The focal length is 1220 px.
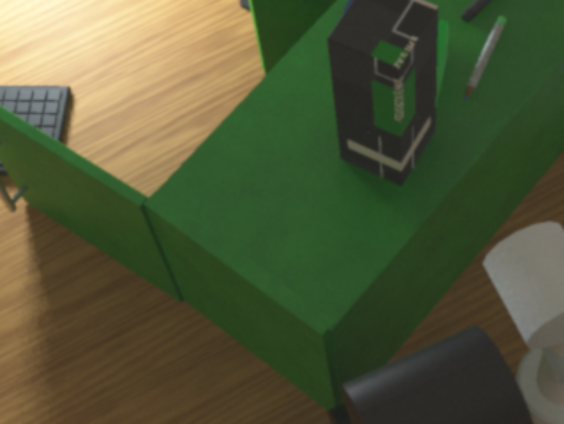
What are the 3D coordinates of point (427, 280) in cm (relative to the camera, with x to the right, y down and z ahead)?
(15.6, 7.3, 131.1)

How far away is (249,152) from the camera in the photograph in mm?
1235

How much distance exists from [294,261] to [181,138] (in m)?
0.42

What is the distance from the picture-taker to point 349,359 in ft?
4.08

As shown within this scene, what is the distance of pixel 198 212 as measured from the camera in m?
1.21

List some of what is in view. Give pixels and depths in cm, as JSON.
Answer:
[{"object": "pen", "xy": [485, 55], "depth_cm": 125.0}, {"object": "box", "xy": [385, 80], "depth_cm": 104.7}]

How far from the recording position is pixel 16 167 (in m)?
1.41

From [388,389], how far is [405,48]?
290 millimetres

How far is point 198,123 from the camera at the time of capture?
5.085 feet

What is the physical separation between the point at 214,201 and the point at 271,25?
1.149 feet

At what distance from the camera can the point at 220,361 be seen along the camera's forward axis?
4.584 ft

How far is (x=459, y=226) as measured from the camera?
50.84 inches

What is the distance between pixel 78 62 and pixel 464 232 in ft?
1.94

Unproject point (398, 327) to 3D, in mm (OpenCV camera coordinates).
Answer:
(126, 126, 1327)

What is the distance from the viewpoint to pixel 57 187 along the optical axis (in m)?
1.36
